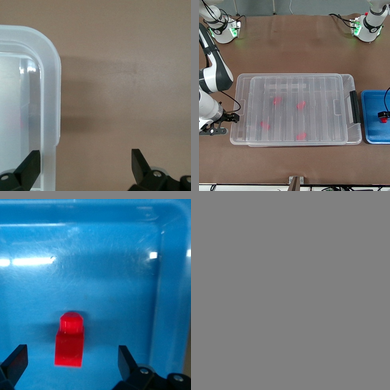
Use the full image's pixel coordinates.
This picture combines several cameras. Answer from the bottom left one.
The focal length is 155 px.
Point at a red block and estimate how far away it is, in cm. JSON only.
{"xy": [70, 339], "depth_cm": 16.5}
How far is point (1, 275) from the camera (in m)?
0.183
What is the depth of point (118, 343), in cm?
20.1
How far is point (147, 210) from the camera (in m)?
0.151
